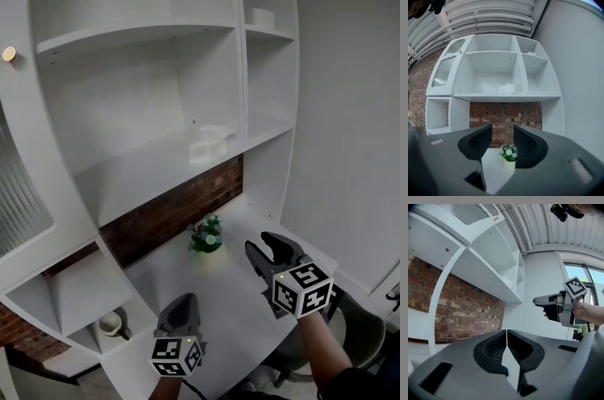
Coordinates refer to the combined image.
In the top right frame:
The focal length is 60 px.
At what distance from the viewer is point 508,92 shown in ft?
0.939

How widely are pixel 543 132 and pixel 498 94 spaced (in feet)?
0.775

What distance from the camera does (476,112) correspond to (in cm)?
52.7

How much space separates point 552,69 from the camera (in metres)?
0.371

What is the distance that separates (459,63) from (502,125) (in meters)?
0.617

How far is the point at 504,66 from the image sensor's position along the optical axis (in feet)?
1.613

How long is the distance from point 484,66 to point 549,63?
0.575m

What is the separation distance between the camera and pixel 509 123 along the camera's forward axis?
55.1 cm

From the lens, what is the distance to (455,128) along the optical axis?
0.239 m

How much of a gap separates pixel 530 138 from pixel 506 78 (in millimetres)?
551

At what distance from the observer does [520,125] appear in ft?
1.845

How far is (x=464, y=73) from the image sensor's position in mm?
341

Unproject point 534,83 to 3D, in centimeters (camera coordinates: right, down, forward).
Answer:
(31.2, -15.2, 58.9)

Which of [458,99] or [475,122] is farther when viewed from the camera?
[475,122]

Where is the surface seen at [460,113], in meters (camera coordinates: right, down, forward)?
(-0.295, 0.103, 0.312)

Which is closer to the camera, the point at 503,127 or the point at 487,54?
the point at 487,54

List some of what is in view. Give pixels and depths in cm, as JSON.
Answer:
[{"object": "pack", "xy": [508, 88], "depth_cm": 29.3}]

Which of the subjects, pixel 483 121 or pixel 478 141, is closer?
pixel 478 141
